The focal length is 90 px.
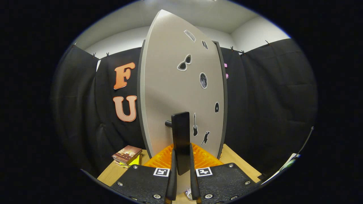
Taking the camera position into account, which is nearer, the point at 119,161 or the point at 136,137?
the point at 119,161

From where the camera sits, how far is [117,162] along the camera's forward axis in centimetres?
22.3

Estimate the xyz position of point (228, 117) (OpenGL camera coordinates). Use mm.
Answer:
(274, -83, -528)

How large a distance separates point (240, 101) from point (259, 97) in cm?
14.5

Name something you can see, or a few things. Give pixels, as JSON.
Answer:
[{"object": "wooden table", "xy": [109, 173]}]

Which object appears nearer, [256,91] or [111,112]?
[256,91]

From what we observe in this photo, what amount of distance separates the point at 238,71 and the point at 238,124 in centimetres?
41.3

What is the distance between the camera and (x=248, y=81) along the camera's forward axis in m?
0.501

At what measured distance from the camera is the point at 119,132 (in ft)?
2.025

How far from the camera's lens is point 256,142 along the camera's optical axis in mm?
442

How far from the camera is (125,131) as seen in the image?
0.627 meters

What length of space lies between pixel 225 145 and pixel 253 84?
471 millimetres

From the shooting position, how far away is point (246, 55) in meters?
0.451

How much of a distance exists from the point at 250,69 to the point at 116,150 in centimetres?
135.4

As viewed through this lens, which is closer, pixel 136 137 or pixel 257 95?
pixel 257 95

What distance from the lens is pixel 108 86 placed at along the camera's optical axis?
57.2cm

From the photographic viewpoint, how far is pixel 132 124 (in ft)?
2.062

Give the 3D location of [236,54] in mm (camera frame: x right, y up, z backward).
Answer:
(378, 421, -488)
